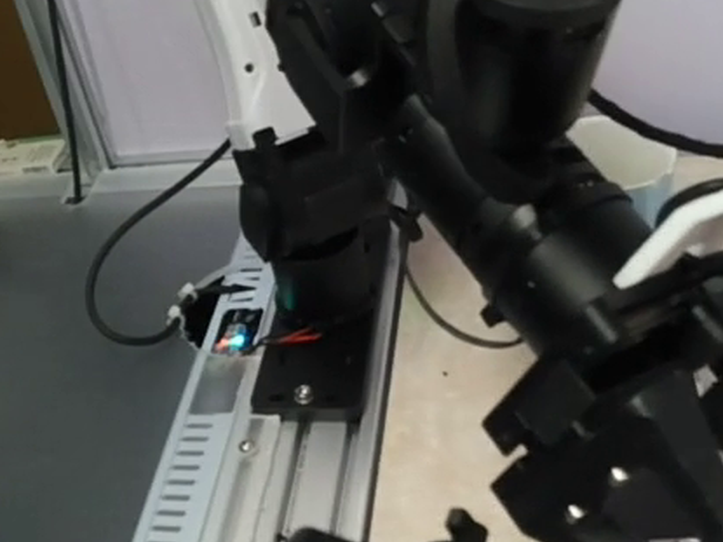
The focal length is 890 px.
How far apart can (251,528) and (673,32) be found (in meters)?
0.50

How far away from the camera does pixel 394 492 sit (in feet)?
1.58

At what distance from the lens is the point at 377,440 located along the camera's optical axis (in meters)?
0.52

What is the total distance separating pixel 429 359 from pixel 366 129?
26.7 centimetres

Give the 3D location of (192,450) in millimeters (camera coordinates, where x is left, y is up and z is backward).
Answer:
(102, -108, -525)

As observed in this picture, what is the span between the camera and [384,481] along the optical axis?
49.0 cm

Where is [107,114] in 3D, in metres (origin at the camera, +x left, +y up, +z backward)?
(0.230, 0.142, -0.781)

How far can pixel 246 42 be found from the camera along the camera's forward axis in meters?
0.47

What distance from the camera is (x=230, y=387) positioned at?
0.56 m

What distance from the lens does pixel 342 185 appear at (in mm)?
500

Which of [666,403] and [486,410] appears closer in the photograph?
[666,403]

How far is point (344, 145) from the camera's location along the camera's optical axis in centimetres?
32.5

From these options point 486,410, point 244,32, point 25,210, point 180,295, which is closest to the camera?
point 244,32

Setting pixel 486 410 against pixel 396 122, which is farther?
pixel 486 410

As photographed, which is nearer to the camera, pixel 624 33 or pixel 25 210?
pixel 624 33

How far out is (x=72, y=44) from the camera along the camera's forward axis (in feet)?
2.39

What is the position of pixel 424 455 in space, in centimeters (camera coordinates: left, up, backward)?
(-3.6, -10.5, -50.0)

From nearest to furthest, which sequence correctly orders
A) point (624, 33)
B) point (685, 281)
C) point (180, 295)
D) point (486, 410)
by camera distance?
point (685, 281) < point (486, 410) < point (180, 295) < point (624, 33)

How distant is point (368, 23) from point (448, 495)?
10.77 inches

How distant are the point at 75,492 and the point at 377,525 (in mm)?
184

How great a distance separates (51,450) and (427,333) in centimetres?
25.3

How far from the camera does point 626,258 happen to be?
0.26 metres

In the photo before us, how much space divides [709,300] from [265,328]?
15.32 inches
